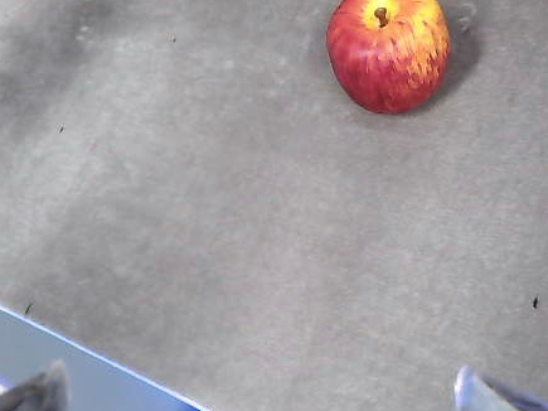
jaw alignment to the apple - right by 7 centimetres and up by 8 centimetres
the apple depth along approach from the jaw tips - 24 centimetres
